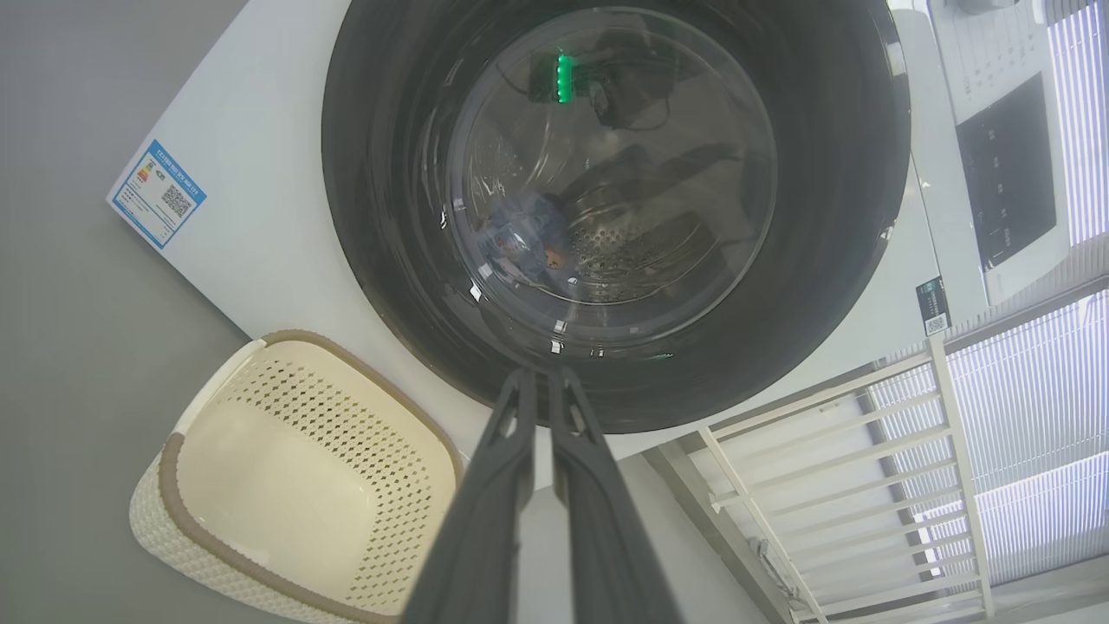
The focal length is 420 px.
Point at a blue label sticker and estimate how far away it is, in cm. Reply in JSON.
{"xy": [159, 198], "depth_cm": 41.5}
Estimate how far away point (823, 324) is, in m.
0.381
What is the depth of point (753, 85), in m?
0.327
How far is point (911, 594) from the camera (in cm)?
179.5
